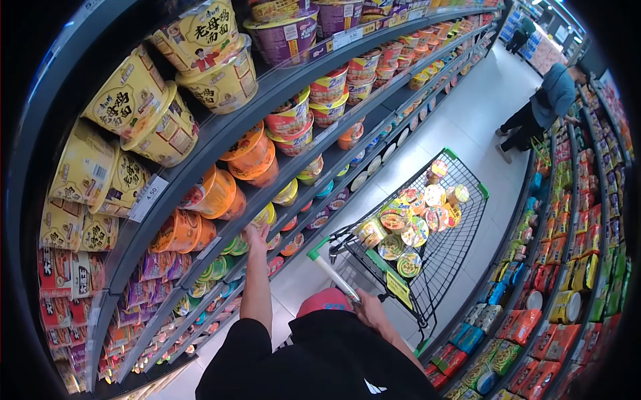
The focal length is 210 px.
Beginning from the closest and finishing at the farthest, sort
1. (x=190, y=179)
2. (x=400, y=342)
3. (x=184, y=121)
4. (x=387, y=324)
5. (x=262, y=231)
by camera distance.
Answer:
(x=184, y=121), (x=190, y=179), (x=400, y=342), (x=387, y=324), (x=262, y=231)

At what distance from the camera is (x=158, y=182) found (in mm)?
256

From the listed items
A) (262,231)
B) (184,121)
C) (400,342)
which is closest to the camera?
(184,121)

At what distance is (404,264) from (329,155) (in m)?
0.651

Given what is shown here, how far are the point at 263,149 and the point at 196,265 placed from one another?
408 mm

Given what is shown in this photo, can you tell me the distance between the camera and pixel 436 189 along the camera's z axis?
1007mm

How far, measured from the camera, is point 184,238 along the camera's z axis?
0.400 meters

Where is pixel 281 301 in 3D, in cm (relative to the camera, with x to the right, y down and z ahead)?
(-30.8, 68.0, 139.6)

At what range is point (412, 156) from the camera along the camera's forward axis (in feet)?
5.322

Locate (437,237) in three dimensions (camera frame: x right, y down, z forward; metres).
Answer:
(0.660, 0.164, 1.065)

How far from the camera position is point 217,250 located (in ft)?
1.893

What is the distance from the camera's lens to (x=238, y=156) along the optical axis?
1.281 ft

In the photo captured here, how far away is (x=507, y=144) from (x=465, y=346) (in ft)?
6.705

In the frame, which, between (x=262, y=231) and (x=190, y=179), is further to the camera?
(x=262, y=231)

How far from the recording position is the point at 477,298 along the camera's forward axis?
120.2 cm

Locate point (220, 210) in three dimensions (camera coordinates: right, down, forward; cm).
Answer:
(-25.1, 0.3, 45.7)

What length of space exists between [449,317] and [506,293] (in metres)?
0.538

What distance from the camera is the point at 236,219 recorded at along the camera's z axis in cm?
55.2

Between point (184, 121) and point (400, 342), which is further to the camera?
point (400, 342)

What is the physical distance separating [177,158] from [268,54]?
0.247m

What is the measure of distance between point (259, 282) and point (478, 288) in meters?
1.760

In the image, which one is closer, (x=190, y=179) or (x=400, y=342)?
(x=190, y=179)

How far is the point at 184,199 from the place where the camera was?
366 millimetres
